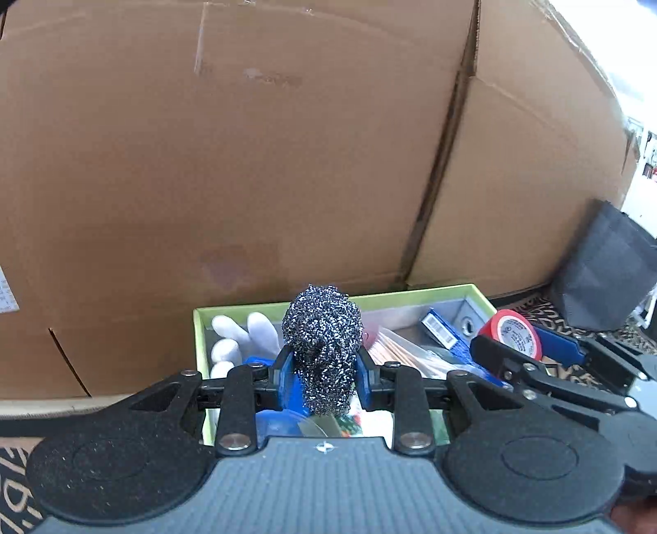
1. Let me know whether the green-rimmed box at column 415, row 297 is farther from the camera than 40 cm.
no
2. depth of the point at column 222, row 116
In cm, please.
about 15.5 cm
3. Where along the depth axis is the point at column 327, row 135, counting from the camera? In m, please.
about 0.192 m
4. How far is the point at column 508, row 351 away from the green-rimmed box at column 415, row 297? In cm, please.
about 13.2 cm
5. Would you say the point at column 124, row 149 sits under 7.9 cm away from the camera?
no
